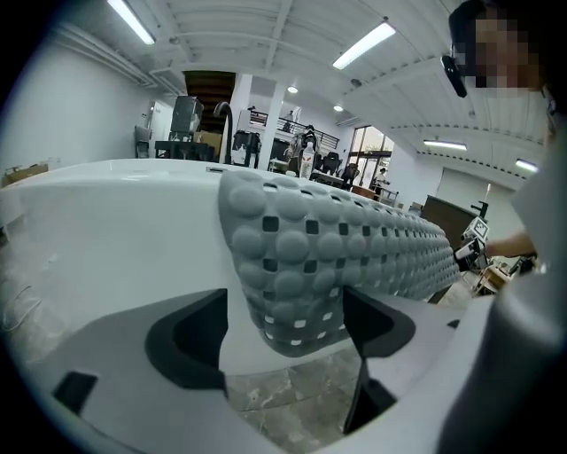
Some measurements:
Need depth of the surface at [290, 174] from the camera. The surface at [290, 174] is at a depth of 0.76 m.
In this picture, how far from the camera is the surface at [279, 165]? By my estimate, the surface at [279, 165] is 2.61 m from the camera.
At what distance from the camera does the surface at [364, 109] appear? The surface at [364, 109] lies at roughly 2.49 m from the camera.
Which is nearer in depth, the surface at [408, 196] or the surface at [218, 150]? Looking at the surface at [408, 196] and the surface at [218, 150], the camera sits closer to the surface at [218, 150].
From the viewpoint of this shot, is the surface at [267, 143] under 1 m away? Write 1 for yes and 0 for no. 0
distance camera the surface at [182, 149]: From the lens, the surface at [182, 149] is about 1.75 m away.
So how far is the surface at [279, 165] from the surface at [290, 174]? A straight line from the surface at [279, 165] to the surface at [290, 174] would be 2.08 m long.
